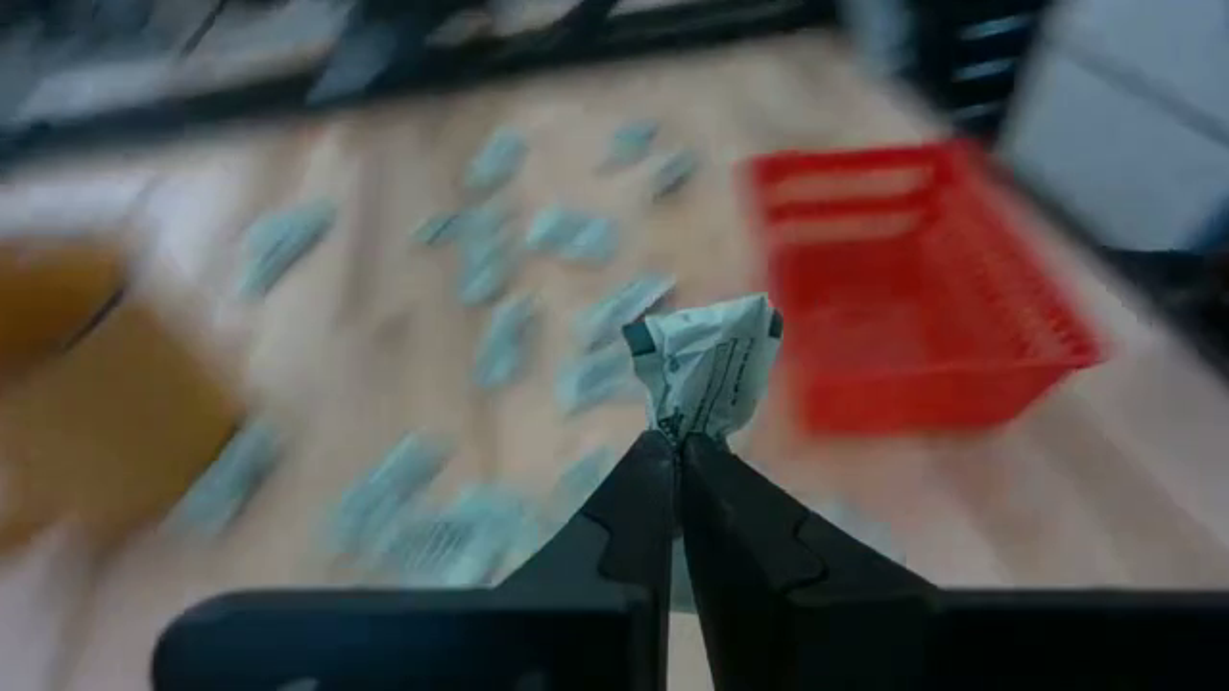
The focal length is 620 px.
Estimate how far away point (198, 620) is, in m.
0.04
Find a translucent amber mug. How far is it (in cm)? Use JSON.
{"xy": [121, 415], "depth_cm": 24.1}
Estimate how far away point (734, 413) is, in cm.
10.5
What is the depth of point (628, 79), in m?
0.52
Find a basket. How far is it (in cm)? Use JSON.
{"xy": [936, 333], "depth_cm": 29.4}
